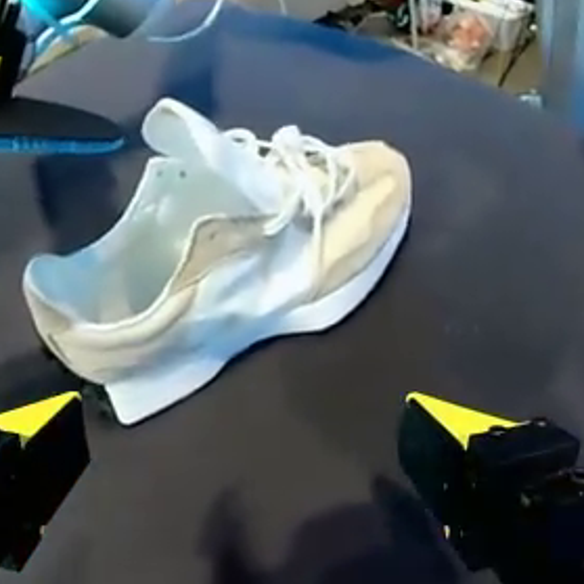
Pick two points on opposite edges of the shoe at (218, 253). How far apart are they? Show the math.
Real span ≈ 21.5 cm
Edge pixels: (108, 391), (311, 138)
Apparent span = √((311 - 108)² + (391 - 138)²) = 324 px
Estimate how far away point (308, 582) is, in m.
0.184
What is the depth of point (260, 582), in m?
0.190
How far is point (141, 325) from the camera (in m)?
0.232
